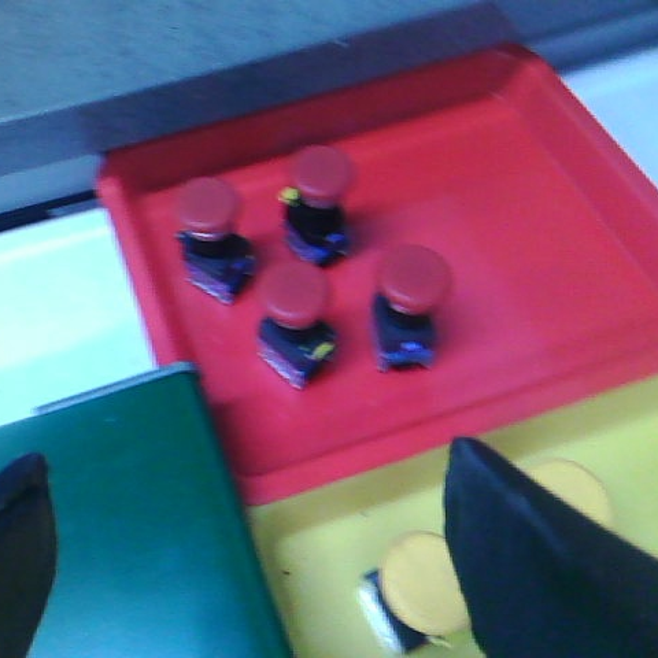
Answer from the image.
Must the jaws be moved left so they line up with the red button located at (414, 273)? nope
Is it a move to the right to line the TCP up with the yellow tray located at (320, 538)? yep
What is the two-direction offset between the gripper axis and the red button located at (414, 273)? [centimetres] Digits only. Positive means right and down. (8.2, 2.9)
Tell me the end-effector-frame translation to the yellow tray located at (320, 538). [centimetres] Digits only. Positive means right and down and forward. (3.6, 16.1, 19.0)
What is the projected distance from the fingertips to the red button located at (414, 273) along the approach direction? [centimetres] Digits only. 22.7
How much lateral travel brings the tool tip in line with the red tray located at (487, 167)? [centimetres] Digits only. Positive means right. 16.5
